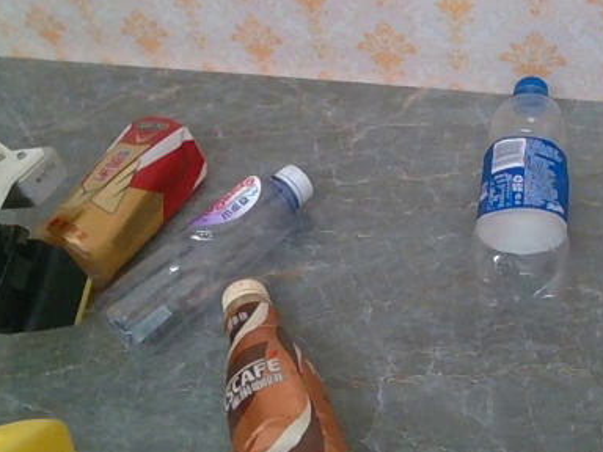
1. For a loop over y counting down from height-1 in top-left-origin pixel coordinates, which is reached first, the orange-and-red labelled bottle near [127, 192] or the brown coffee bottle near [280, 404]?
the brown coffee bottle
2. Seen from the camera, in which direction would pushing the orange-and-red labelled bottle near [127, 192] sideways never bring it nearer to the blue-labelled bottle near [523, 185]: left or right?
left
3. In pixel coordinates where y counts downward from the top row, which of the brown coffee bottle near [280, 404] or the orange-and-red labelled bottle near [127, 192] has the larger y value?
the brown coffee bottle
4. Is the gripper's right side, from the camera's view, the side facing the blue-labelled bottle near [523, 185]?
yes
